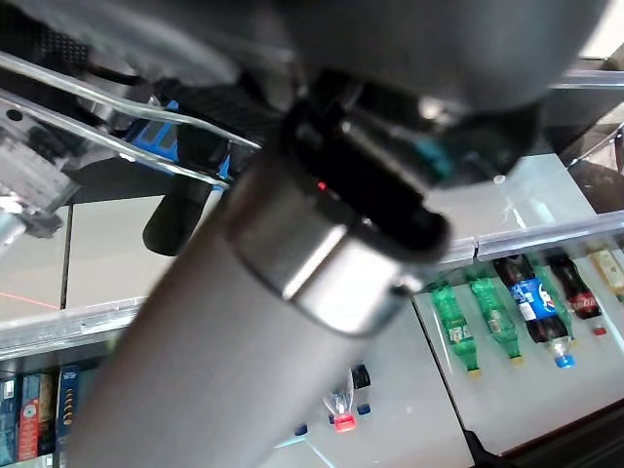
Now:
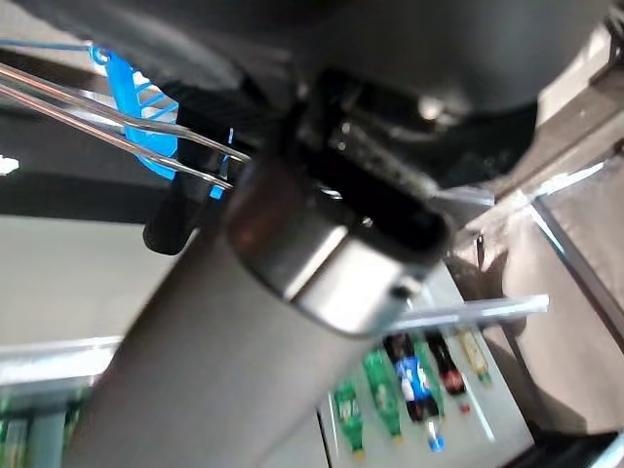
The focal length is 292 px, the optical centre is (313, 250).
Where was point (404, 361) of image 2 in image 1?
[521, 284]
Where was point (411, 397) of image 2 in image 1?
[533, 318]
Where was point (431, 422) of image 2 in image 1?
[558, 343]
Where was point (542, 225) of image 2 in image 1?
out of view
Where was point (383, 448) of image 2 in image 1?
[502, 368]
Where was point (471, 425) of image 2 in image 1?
[606, 348]
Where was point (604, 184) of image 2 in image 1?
out of view
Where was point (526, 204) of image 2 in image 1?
out of view
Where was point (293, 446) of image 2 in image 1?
[407, 365]
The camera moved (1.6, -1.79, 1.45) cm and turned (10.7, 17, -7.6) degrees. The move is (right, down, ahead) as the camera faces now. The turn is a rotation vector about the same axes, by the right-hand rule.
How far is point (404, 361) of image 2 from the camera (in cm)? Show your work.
In image 1: (521, 284)
Lens distortion: small
With the camera's turn undone = (521, 284) rotated by (-10.7, -17, 7.6) degrees = (408, 352)
Parallax in y = 352 - 361 = -9 px, too small to triangulate
Estimated depth ≈ 63.6 cm
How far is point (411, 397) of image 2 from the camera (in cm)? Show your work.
In image 1: (533, 318)
Lens distortion: small
With the camera's turn undone = (533, 318) rotated by (-10.7, -17, 7.6) degrees = (416, 385)
Parallax in y = 385 - 397 = -12 px
Pixels from centre = 385 - 250 = 135 px
Depth = (focal length × move down - pixels from centre × move ahead) / parallax = (292 × (-1.79) - 135 × 1.45) / (-12) = (-522.68 - 195.75) / (-12) = -718.43 / (-12) = 59.9 cm
